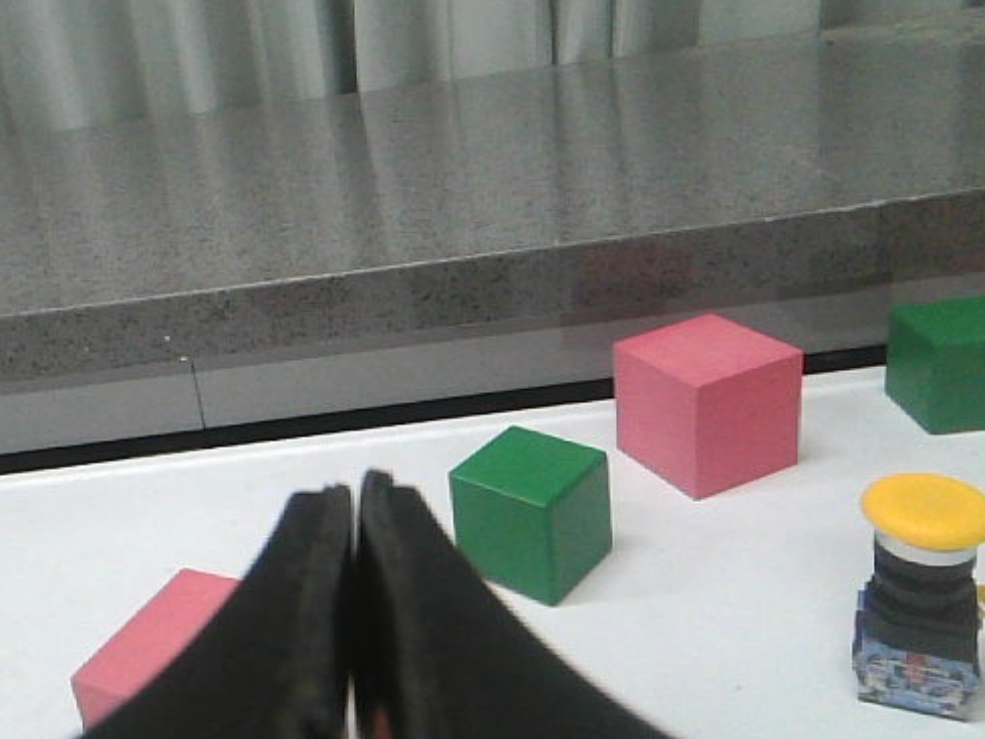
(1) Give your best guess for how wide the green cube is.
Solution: 6.6 centimetres
